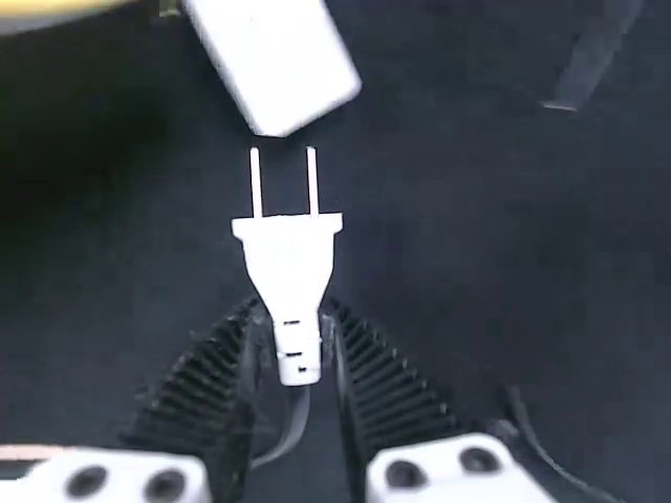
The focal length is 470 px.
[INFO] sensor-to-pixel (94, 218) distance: 16.3 centimetres
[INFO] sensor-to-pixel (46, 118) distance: 15.1 centimetres
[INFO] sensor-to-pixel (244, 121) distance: 15.6 centimetres
